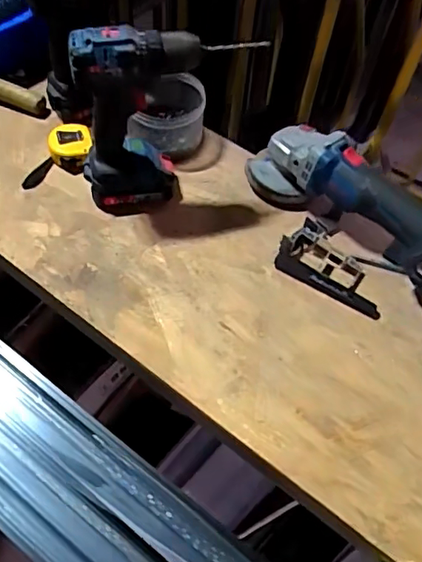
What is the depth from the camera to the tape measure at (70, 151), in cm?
78.0
